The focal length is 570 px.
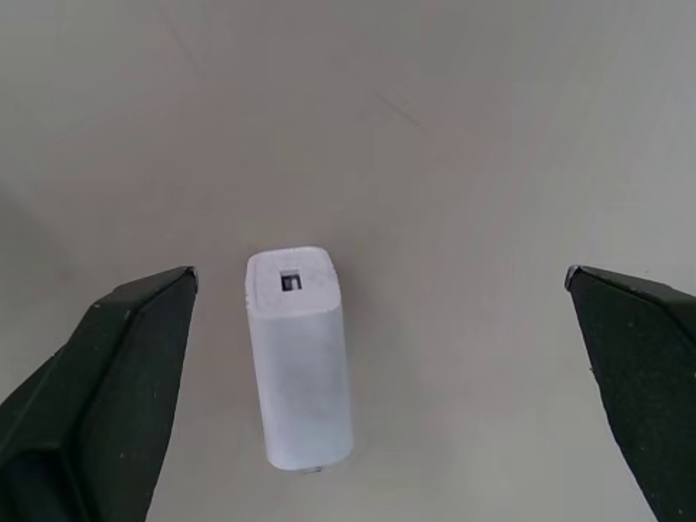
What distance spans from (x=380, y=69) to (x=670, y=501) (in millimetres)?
102

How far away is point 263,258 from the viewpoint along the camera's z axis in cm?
13.3

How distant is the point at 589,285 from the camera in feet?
0.317

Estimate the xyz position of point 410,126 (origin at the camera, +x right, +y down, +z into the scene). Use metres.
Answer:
(0.015, -0.033, 0.139)

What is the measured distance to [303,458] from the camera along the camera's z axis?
0.130 m

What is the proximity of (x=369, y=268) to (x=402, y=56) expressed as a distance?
54 millimetres

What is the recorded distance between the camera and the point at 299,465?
0.131 m

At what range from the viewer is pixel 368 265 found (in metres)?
0.150

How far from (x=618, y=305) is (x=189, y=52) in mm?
101

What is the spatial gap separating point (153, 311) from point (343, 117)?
7.4 cm

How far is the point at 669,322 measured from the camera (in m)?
0.076

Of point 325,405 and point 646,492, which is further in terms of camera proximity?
point 325,405

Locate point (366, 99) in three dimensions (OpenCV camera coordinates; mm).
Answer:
(4, -39, 134)

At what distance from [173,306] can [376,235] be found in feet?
0.219

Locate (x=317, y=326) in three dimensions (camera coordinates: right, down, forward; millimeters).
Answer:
(-6, 14, 119)

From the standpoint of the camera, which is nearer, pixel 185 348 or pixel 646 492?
pixel 646 492

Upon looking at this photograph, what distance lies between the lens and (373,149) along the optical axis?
139 millimetres

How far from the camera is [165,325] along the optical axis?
86 millimetres

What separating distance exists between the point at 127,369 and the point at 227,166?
7.5 cm

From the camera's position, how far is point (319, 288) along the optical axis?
12.5cm
